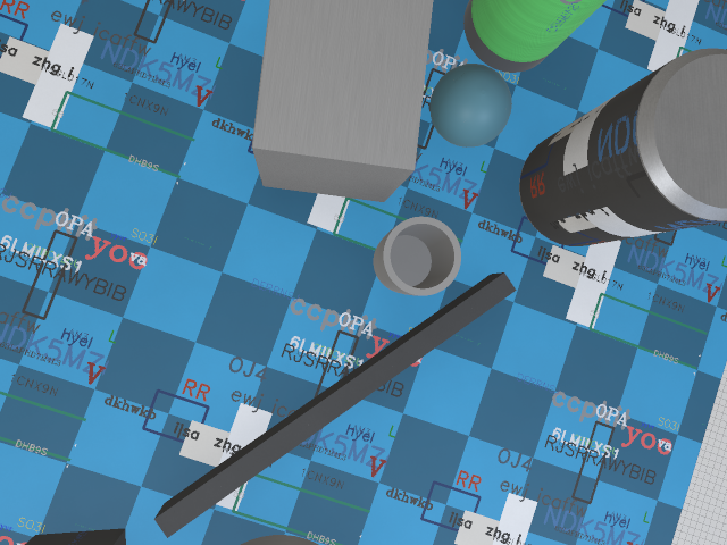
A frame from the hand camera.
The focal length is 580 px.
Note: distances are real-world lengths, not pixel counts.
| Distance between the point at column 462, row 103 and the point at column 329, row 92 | 8.2 centimetres |
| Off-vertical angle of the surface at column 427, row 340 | 90 deg |
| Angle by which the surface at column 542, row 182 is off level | 90 deg |
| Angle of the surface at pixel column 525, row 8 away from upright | 0 deg |
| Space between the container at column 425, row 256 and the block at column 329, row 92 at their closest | 1.6 centimetres |
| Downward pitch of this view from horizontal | 83 deg |
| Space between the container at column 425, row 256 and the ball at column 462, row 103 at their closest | 4.8 centimetres |
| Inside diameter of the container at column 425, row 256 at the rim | 3.1 centimetres |
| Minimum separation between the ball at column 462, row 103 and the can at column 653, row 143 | 2.3 centimetres |
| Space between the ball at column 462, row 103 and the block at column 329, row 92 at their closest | 1.6 centimetres |
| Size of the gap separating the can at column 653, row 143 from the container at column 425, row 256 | 5.5 centimetres |
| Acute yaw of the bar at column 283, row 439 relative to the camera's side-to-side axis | 34 deg |
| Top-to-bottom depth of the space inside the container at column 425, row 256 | 4.2 centimetres |
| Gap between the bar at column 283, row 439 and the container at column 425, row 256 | 1.5 centimetres |
